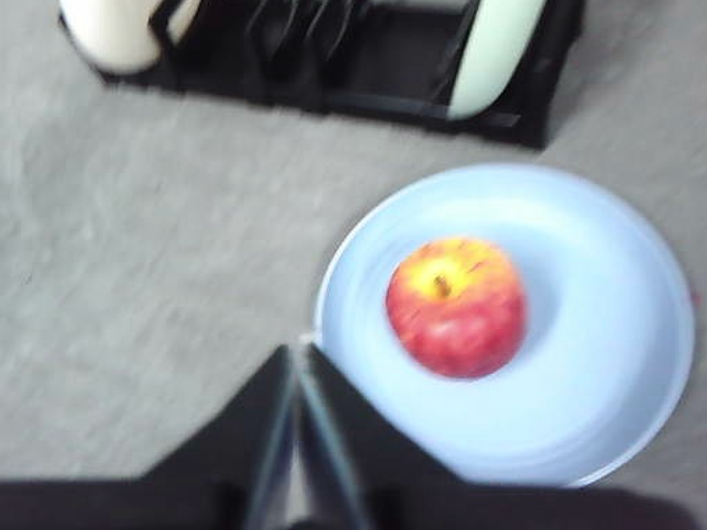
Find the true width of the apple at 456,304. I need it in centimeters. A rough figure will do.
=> It's about 7 centimeters across.
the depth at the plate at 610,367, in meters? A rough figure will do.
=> 0.34 meters or so.
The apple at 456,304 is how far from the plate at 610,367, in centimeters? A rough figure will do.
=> Estimated: 10 centimeters.
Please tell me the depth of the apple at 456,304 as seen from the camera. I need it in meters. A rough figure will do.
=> Somewhere near 0.31 meters.
